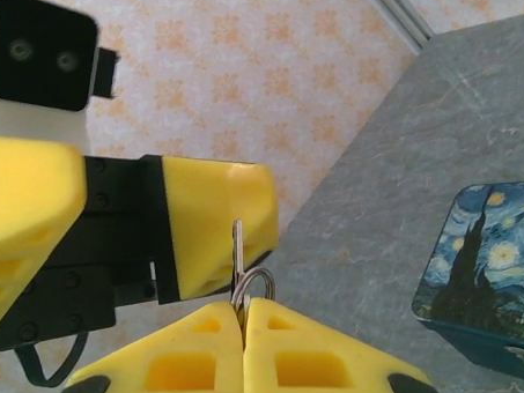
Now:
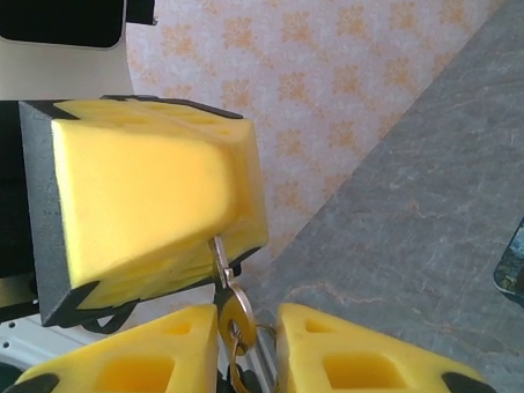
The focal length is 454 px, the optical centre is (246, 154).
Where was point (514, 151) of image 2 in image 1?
[429, 193]
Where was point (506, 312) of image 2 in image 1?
[431, 346]
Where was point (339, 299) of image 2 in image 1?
hidden
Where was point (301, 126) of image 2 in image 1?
hidden
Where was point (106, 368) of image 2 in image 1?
on the gripper
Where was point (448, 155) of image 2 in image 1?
[372, 201]
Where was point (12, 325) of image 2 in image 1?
out of view
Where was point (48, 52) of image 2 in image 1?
moved
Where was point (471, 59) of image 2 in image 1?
[388, 113]
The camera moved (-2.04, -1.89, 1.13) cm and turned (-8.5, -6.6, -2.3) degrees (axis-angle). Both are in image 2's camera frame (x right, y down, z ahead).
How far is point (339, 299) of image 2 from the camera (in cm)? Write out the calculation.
Same point in image 1: hidden, so can't triangulate
Depth ≈ 56.1 cm
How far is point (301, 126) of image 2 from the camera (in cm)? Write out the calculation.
Same point in image 1: hidden, so can't triangulate
Depth ≈ 76.1 cm
